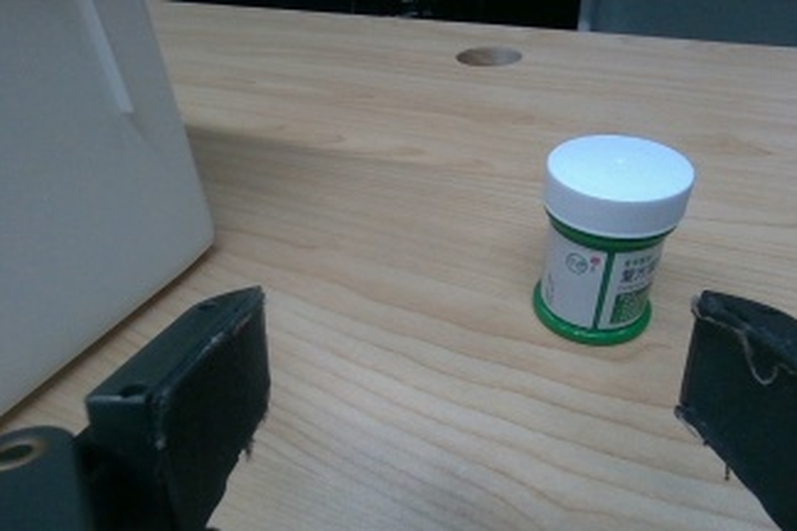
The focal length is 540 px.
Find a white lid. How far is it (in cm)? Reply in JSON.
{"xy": [621, 178], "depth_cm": 14.7}
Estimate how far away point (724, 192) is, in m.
0.241
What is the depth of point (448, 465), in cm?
14.2
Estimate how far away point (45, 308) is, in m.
0.160
